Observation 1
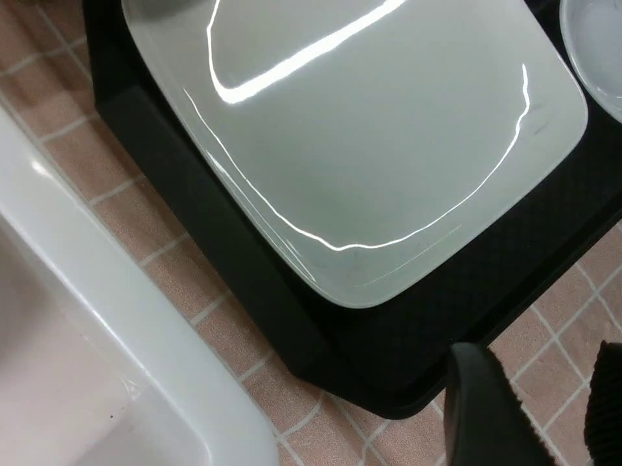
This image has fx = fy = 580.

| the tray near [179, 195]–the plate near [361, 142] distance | 4.7 inches |
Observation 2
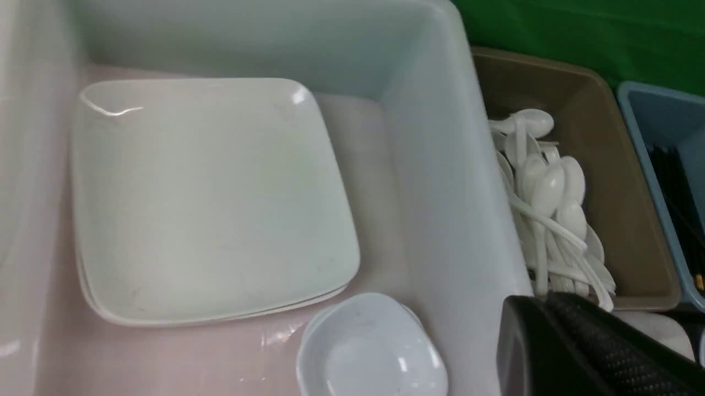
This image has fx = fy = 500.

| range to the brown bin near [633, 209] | 23.5 inches |
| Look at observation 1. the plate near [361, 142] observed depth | 14.0 inches |
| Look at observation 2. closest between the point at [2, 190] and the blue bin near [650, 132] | the point at [2, 190] |
